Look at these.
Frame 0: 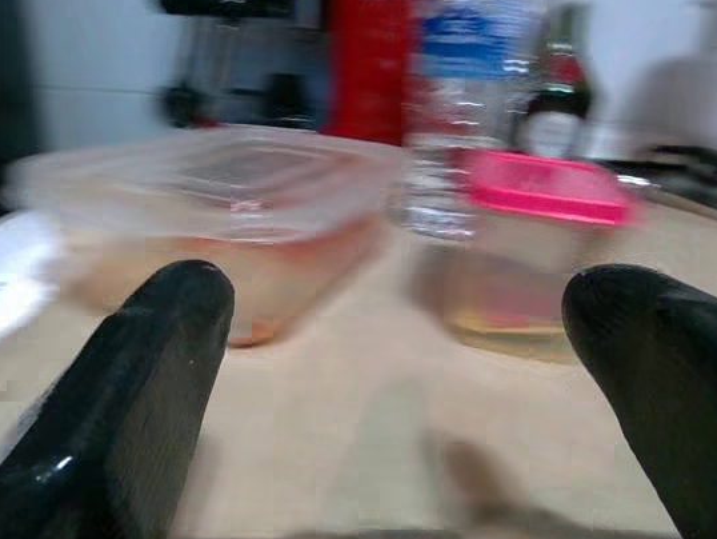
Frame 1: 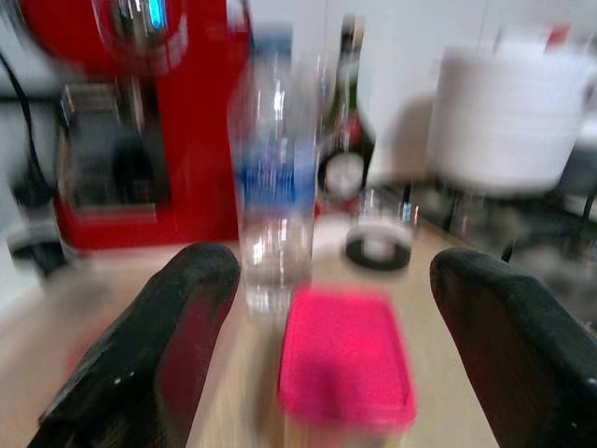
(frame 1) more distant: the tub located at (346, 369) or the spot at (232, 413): The spot at (232, 413)
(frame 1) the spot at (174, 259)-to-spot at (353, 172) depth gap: 46 centimeters
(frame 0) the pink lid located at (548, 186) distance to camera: 21 centimeters
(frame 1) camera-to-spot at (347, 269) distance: 39 centimeters
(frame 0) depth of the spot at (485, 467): 16 centimeters
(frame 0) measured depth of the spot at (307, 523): 14 centimeters
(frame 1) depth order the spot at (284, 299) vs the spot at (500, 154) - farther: The spot at (500, 154)
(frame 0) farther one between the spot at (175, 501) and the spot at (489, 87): The spot at (489, 87)
